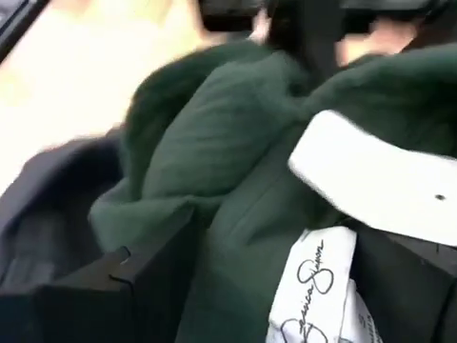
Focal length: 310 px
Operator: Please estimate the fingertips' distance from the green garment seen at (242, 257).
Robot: 2.1 cm
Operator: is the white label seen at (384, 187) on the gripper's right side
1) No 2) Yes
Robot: 2
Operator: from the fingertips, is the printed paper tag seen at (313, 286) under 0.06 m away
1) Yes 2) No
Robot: 1
